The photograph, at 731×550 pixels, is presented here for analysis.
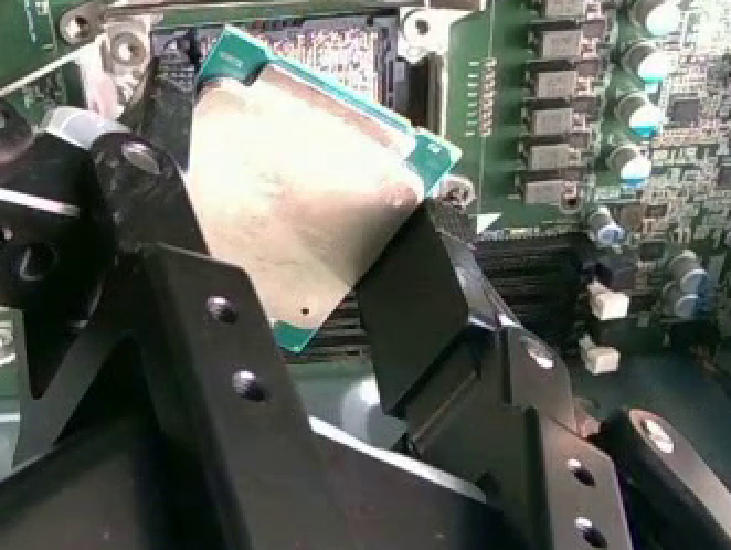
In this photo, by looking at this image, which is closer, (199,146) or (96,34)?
(199,146)

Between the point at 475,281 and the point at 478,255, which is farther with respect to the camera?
the point at 478,255

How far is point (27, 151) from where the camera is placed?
0.339 ft

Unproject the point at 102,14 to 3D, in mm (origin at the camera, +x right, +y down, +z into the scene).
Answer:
(-62, -62, 197)

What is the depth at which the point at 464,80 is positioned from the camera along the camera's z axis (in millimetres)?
225

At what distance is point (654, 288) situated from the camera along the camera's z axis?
273 millimetres

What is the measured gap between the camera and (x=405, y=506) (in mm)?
86

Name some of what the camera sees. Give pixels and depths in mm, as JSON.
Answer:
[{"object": "cpu", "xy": [305, 186], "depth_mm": 144}]

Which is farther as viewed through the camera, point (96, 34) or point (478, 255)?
point (478, 255)

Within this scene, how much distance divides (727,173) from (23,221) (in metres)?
0.204

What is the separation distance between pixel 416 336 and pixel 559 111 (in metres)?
0.112

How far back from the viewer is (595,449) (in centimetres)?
10.6

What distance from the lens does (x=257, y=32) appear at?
0.206 m

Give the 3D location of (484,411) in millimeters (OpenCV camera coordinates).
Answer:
(15, 17, 115)

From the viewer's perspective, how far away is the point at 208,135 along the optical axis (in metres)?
0.138

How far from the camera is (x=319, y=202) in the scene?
14.6 cm

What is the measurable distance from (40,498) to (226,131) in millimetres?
83
